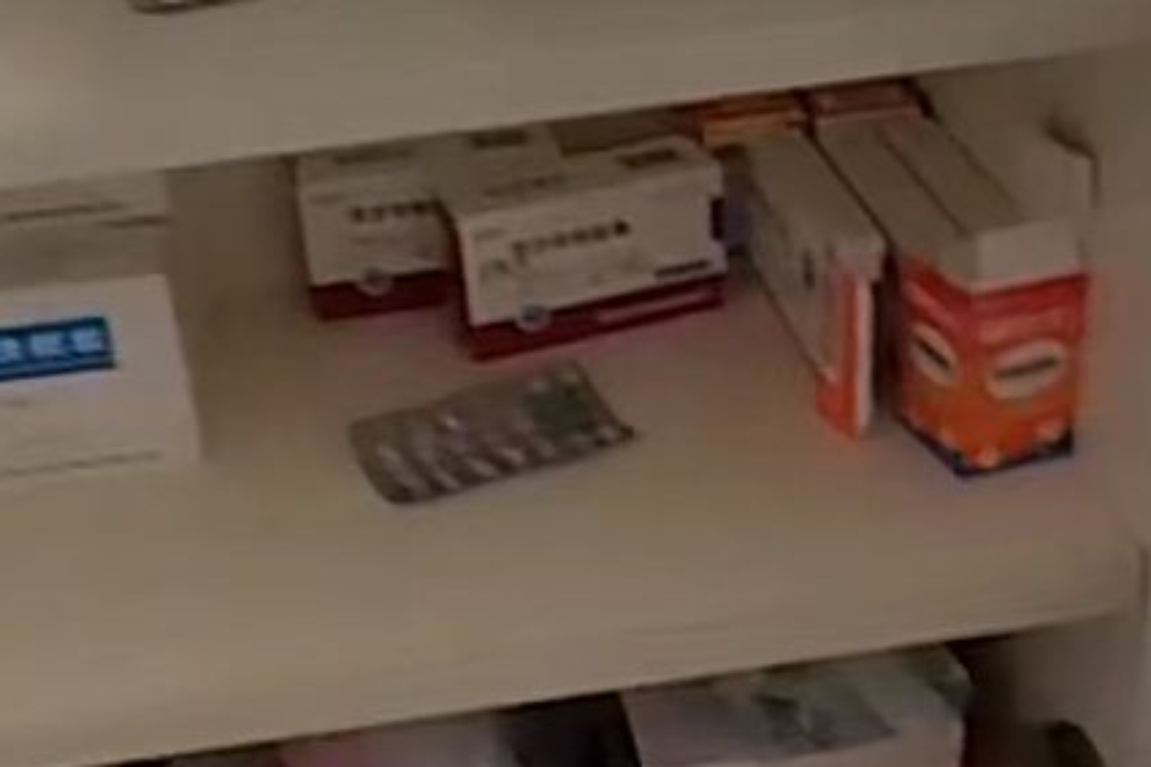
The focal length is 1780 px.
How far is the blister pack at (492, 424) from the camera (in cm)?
73.4
